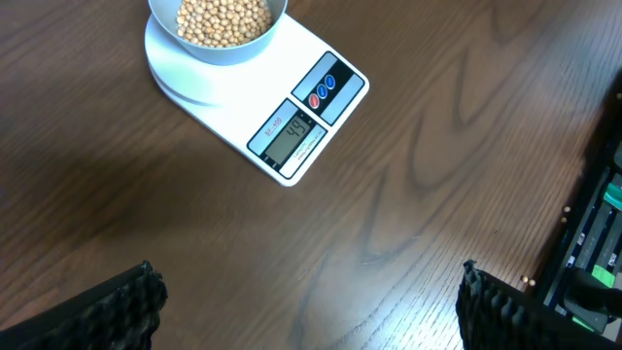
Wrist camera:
Distance the end effector must still advance to draw even with the scale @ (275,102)? Reply in plain English. -> In the gripper's forward direction, the gap from the tips to the scale measures 10.0 inches.
For a straight-on approach to the bowl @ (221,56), what lateral and vertical repositioning does the gripper need first? Reply in plain English. -> To point right at the bowl, I need to shift 3.2 inches to the left and 1.7 inches up.
Where is the scale left-right relative to the gripper fingers, and how far? Reply in plain English. -> To line the gripper up with the scale, it needs to move 1.5 inches to the left.
What is the remaining forward travel for the fingers to reach the bowl? Reply in plain English. -> Only counting the approach direction, the bowl is forward of the fingertip plane by 9.0 inches.
